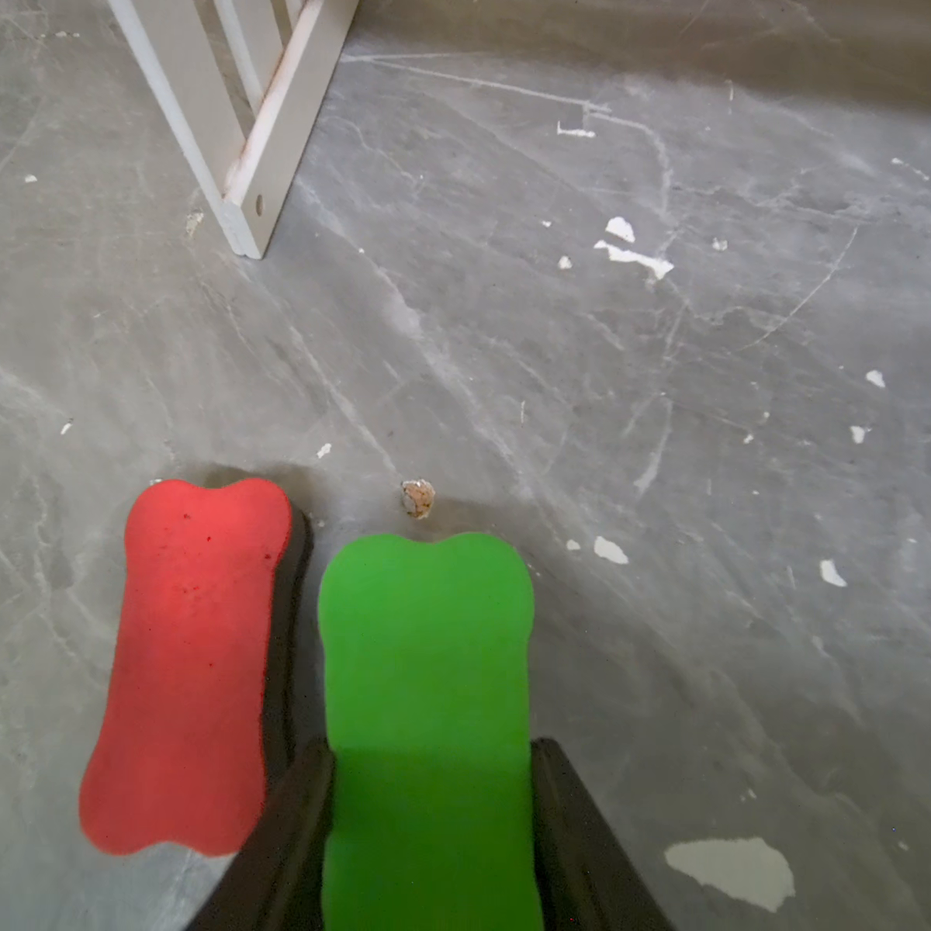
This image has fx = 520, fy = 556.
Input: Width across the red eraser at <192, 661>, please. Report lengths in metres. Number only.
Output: 0.036
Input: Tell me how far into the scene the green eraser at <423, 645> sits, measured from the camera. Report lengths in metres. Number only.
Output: 0.090
